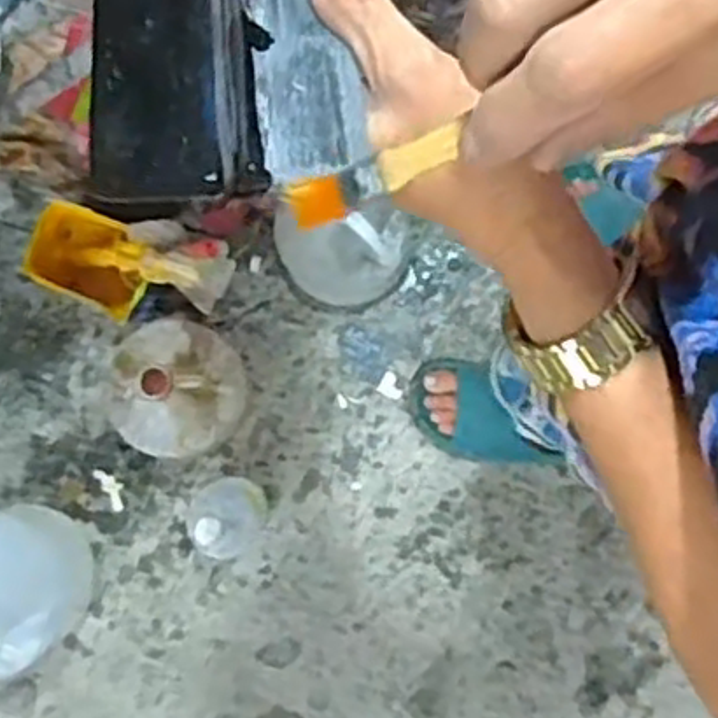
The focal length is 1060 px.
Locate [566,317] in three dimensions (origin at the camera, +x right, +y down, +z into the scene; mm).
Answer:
(70, -15, 366)

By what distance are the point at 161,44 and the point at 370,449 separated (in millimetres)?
1061

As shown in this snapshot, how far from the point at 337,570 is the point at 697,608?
101.9 cm

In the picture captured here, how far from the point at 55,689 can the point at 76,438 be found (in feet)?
0.971

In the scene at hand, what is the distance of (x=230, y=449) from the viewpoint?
138.8 centimetres

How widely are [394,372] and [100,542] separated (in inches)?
16.87

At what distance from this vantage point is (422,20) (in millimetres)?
1418

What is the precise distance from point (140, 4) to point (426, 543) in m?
1.094

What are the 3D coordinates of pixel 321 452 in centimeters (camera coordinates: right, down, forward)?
(-5.0, 11.3, 138.7)

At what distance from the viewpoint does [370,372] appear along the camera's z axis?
1395 millimetres

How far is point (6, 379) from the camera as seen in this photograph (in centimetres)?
138.9

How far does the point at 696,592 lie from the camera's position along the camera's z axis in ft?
1.257

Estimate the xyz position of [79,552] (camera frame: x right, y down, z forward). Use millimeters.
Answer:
(-350, 235, 1368)

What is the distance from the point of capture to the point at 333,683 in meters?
1.365

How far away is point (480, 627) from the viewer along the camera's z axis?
1379 millimetres

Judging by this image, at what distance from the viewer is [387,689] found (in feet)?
4.493

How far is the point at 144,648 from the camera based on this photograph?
4.498 feet
